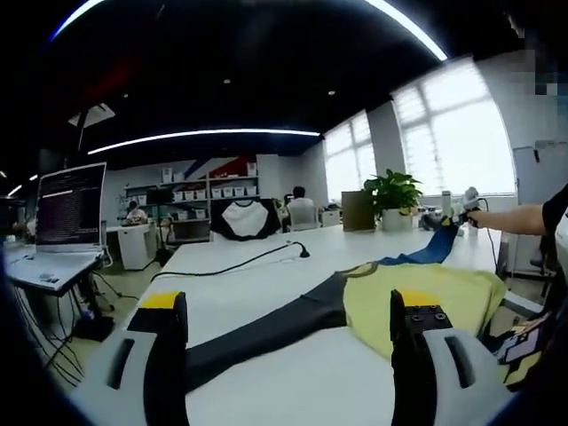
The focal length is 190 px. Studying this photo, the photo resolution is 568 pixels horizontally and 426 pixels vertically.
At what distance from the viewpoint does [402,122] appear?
7.588 ft

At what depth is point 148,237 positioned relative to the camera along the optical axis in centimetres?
284.5

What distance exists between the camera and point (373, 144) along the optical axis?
296.2cm

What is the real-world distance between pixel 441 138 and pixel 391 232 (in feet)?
6.598

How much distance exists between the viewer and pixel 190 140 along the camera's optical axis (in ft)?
13.774

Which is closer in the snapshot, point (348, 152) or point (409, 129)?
point (409, 129)

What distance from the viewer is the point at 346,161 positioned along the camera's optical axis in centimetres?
383.5

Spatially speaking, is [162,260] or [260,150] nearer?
[162,260]

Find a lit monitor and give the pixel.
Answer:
[69,206]

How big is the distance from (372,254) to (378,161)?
280.1 centimetres

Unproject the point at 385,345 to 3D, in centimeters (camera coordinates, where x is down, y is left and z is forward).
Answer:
(18.4, -13.0, 18.0)

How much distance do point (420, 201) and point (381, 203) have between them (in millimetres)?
1819

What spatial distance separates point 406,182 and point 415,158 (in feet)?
6.119

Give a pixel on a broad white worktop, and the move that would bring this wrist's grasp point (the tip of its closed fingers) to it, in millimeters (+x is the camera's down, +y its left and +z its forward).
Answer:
(231,284), offset (146, 155, 328)

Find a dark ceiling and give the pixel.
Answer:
[222, 53]

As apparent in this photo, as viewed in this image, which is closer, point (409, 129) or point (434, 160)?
point (434, 160)

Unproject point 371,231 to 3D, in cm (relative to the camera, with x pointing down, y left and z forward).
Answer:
(12.4, -48.9, 105.1)

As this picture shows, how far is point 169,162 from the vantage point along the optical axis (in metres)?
4.576

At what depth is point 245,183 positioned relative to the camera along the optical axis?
5.181 meters

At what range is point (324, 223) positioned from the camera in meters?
3.525
